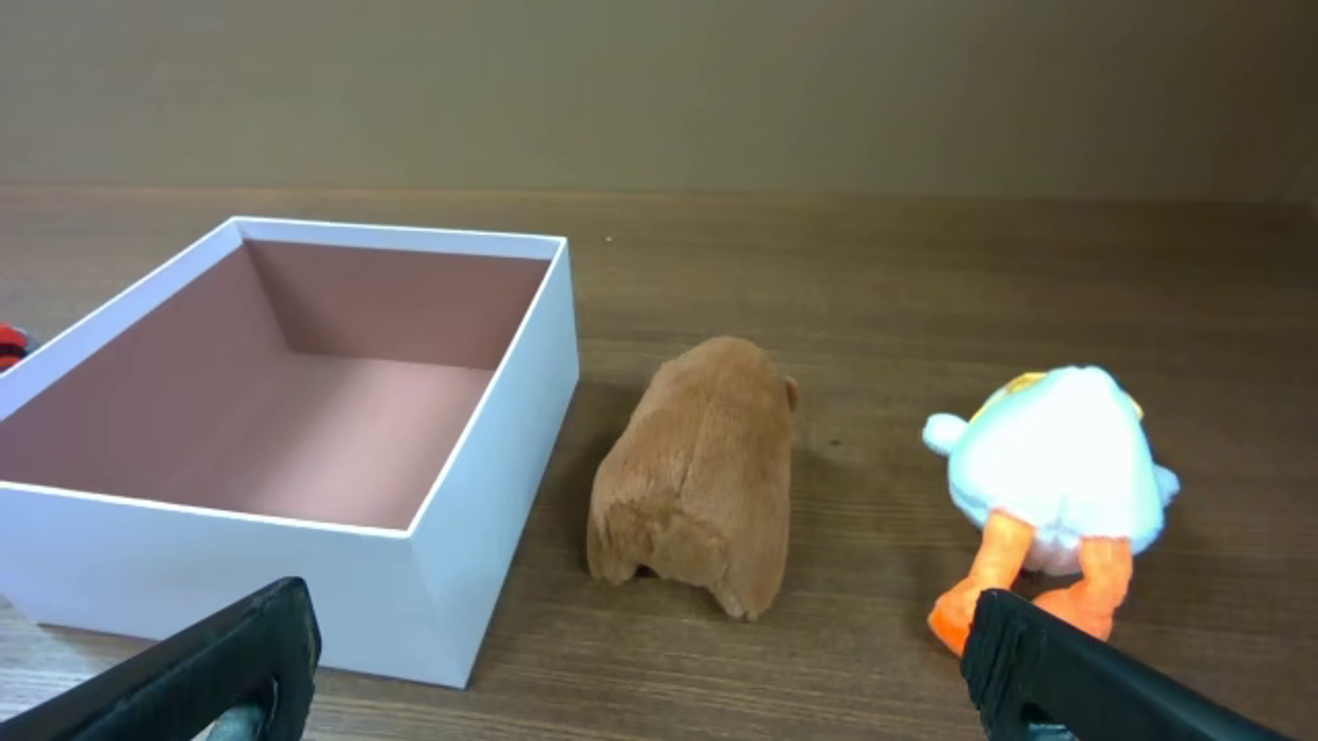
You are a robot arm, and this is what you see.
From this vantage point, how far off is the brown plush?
Roughly 24.2 cm.
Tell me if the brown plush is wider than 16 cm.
No.
